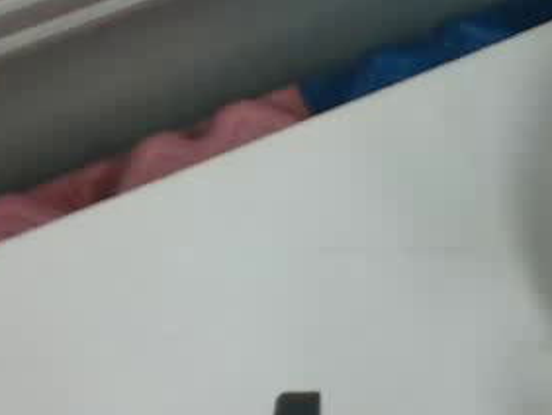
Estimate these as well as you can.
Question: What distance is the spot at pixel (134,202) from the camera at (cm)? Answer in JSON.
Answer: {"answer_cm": 45.5}

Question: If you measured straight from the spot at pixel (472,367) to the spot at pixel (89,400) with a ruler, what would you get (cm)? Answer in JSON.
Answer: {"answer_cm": 13.7}

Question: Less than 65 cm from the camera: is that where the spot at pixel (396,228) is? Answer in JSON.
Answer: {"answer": true}

